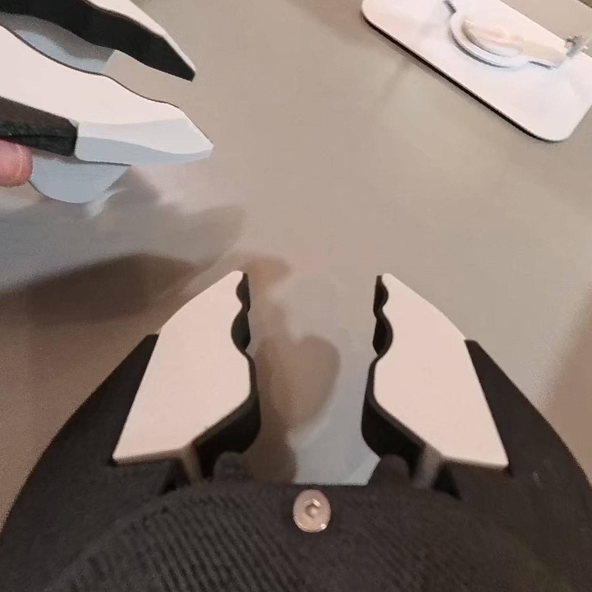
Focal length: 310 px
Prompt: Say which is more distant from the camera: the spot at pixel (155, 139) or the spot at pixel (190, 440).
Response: The spot at pixel (155, 139).

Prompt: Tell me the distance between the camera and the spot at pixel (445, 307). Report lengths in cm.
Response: 18.5 cm.

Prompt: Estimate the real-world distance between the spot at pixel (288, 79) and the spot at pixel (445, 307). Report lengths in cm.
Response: 21.0 cm.

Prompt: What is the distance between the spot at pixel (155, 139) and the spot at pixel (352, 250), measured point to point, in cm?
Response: 11.8 cm.

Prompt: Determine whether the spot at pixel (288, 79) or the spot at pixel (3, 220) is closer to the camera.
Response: The spot at pixel (3, 220).

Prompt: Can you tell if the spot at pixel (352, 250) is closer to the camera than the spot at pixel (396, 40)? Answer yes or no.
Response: Yes.

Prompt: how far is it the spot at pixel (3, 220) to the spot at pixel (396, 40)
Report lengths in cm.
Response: 33.0 cm.

